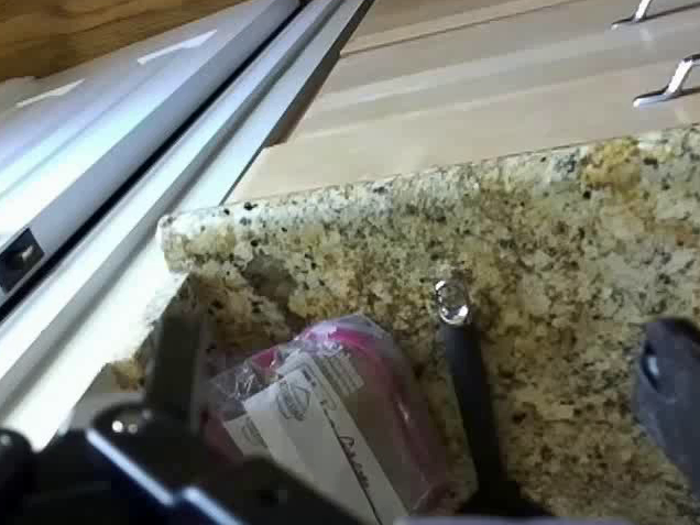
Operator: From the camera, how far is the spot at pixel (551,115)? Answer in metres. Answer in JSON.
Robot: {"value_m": 0.548}
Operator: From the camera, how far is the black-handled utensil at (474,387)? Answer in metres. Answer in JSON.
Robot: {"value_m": 0.540}
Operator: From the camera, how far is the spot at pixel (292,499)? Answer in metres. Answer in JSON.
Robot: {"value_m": 0.091}
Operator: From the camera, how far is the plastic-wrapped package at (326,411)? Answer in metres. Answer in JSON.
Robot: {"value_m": 0.508}
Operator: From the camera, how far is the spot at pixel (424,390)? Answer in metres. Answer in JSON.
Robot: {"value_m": 0.564}
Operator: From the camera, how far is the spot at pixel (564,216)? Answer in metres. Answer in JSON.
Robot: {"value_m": 0.482}
